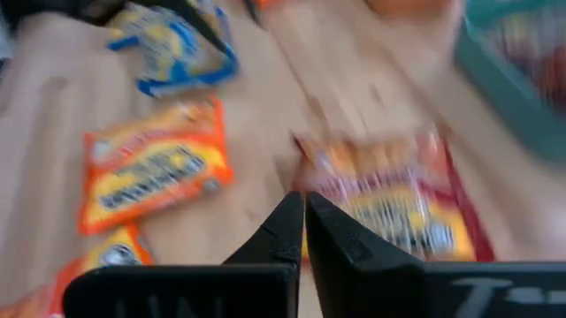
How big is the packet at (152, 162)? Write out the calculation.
Physical span ≈ 12.5 cm
Opposite edges: (84, 185), (224, 139)
Span in pixels = √((224 − 84)² + (185 − 139)²) = 147 px
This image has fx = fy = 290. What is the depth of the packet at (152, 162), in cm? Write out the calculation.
Distance from the camera = focal length × physical span ÷ span in pixels = 290 × 12.5 ÷ 147 = 24.7 cm
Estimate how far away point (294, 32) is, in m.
0.38
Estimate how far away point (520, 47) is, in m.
0.26
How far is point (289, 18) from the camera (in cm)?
40.0
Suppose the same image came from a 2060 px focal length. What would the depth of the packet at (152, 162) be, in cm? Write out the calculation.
Distance from the camera = focal length × physical span ÷ span in pixels = 2060 × 12.5 ÷ 147 = 175.2 cm
